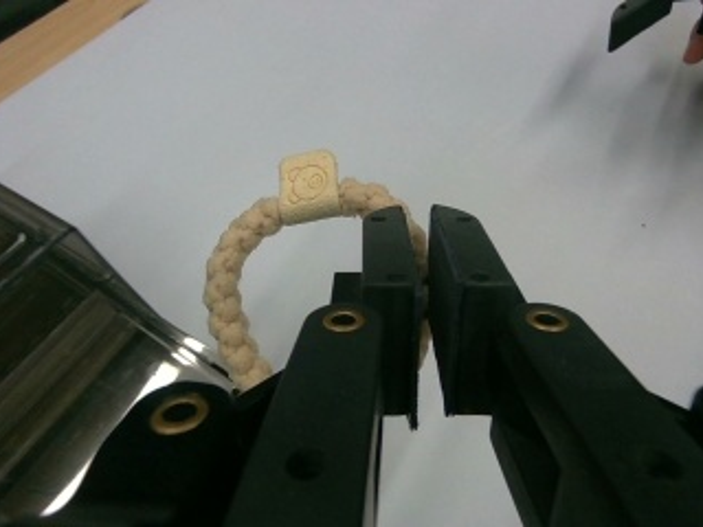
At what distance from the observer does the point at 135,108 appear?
349 millimetres

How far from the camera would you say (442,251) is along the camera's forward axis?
98 millimetres

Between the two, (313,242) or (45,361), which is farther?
(313,242)

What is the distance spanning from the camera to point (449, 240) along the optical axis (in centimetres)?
9.8

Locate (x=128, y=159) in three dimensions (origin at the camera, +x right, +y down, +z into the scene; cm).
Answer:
(-14.6, -6.9, 32.3)

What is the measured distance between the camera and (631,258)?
0.256m

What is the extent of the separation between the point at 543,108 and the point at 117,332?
0.960ft

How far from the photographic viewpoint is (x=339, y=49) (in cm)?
37.0

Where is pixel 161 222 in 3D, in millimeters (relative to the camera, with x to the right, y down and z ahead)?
(-113, -24, 292)

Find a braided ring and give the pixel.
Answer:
(240, 255)

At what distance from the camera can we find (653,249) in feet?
0.845

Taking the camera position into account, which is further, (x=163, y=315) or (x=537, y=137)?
(x=537, y=137)

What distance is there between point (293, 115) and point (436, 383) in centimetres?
21.0

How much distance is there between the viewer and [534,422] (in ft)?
0.218

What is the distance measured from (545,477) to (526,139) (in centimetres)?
28.3

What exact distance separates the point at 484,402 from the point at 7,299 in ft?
0.483

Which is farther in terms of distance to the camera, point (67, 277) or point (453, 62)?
point (453, 62)

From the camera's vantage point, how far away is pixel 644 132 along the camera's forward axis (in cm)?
30.4
